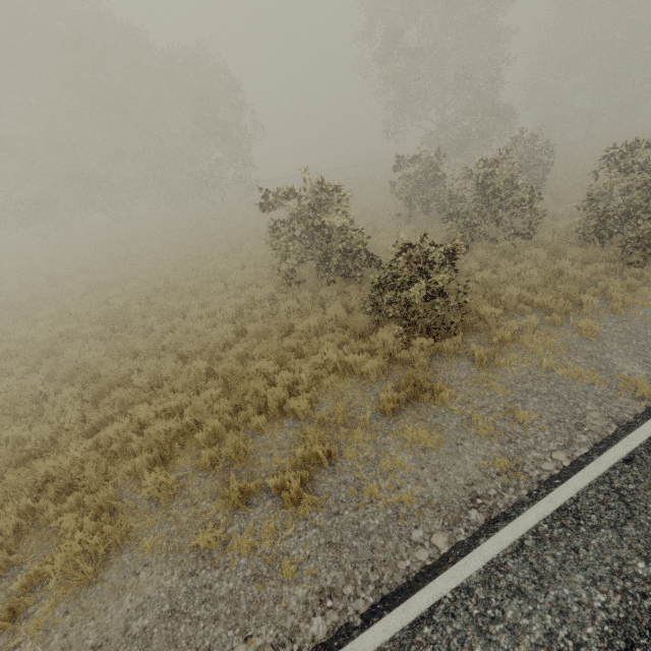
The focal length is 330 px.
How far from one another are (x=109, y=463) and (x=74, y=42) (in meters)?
26.8

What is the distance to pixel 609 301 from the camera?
845 centimetres

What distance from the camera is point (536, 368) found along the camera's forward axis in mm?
6652

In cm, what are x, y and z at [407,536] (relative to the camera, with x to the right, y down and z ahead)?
(107, 276, 426)

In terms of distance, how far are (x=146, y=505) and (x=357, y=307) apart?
6.91m

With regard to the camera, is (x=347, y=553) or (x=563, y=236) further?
(x=563, y=236)

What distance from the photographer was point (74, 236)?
27.6 m

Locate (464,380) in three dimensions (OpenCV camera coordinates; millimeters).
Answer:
(2826, 1128, 6625)

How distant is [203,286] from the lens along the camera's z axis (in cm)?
1227

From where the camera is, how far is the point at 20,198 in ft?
80.6

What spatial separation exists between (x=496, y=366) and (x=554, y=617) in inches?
172

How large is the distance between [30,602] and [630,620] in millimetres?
6810

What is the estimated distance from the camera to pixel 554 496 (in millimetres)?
4293

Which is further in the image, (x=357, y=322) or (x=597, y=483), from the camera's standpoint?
(x=357, y=322)

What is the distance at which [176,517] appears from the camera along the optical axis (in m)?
4.92

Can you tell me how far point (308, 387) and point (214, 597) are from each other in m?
4.02

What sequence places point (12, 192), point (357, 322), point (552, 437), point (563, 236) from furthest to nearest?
1. point (12, 192)
2. point (563, 236)
3. point (357, 322)
4. point (552, 437)

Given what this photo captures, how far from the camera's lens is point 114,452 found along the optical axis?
6.25 meters

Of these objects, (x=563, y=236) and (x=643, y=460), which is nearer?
(x=643, y=460)

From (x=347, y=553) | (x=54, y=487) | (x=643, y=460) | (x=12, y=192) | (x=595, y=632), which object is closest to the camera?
(x=595, y=632)

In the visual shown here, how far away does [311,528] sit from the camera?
4512mm
